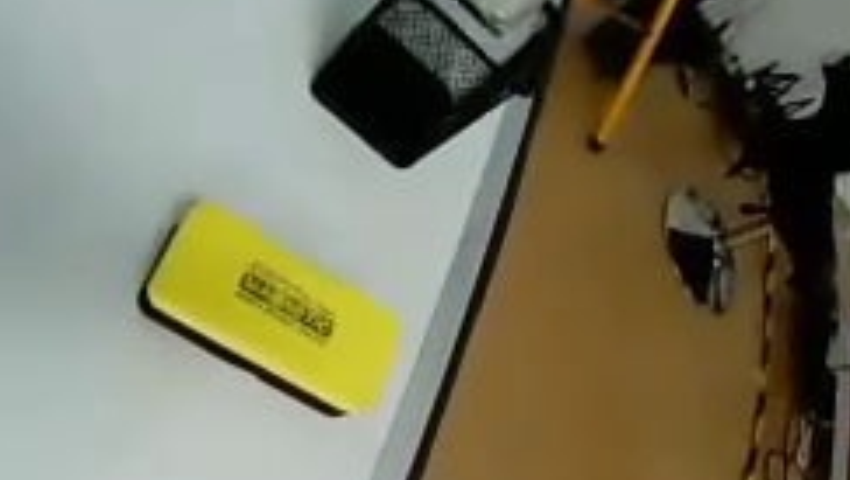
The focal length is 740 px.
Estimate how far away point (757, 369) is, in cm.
200.7
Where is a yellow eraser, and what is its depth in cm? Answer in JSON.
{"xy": [229, 289], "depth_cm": 30.0}
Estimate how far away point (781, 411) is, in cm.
202.8
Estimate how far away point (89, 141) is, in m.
0.312
